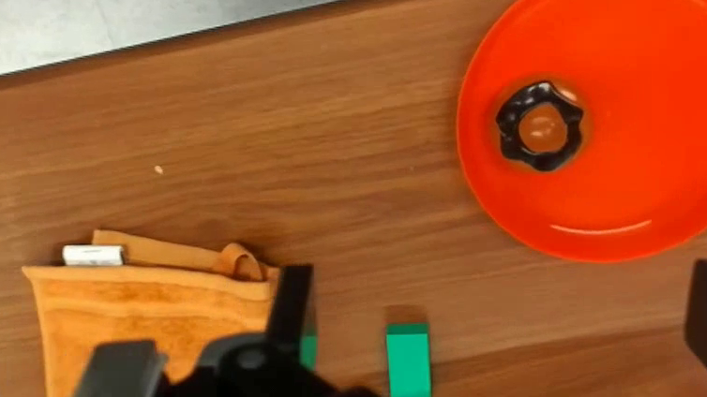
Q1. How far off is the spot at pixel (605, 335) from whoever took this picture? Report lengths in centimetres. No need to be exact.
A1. 48 centimetres

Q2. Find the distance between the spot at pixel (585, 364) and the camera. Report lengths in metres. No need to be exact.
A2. 0.49 metres

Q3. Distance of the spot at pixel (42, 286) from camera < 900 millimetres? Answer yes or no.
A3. yes

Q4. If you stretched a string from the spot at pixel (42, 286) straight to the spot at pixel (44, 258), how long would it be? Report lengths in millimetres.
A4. 21 millimetres

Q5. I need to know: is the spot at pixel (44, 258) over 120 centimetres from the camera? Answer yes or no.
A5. no

